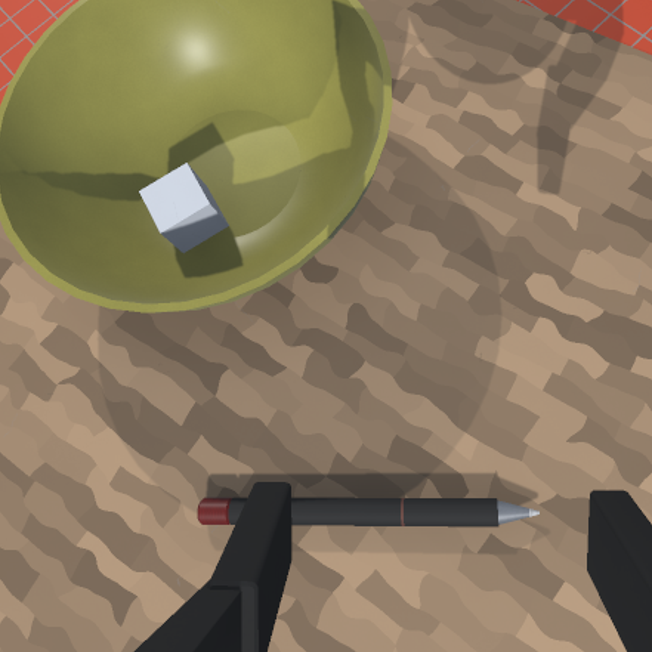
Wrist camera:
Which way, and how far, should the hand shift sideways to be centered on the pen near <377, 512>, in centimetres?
Left by 1.5 centimetres
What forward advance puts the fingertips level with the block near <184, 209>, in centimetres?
About 13.1 centimetres
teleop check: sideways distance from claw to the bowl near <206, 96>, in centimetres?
Left by 9.6 centimetres
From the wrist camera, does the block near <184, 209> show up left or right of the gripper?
Left
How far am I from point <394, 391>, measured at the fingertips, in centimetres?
About 11.8 centimetres
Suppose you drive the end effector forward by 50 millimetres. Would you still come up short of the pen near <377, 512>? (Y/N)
Y
